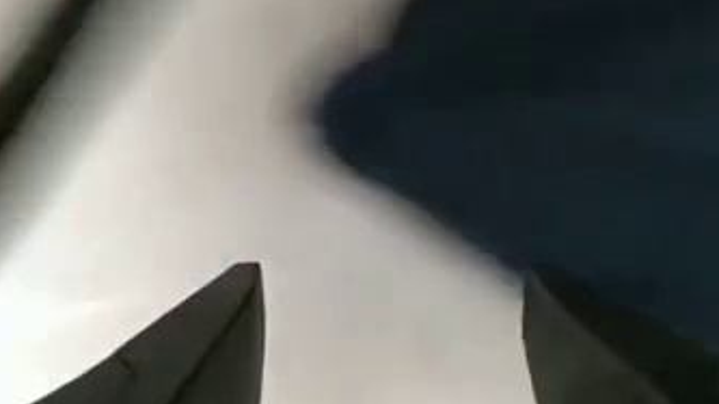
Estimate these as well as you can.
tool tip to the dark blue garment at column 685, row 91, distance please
About 0.131 meters straight-line.
